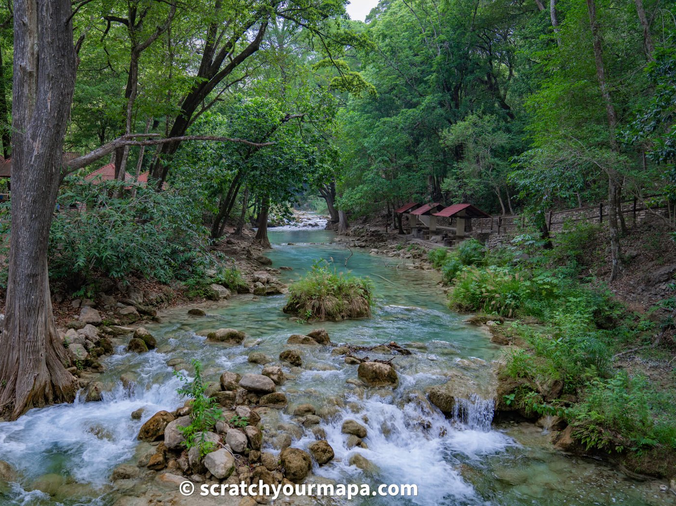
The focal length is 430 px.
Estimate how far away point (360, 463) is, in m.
5.055
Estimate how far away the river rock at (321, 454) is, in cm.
502.3
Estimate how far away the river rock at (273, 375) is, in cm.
675.0
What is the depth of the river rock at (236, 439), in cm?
498.8
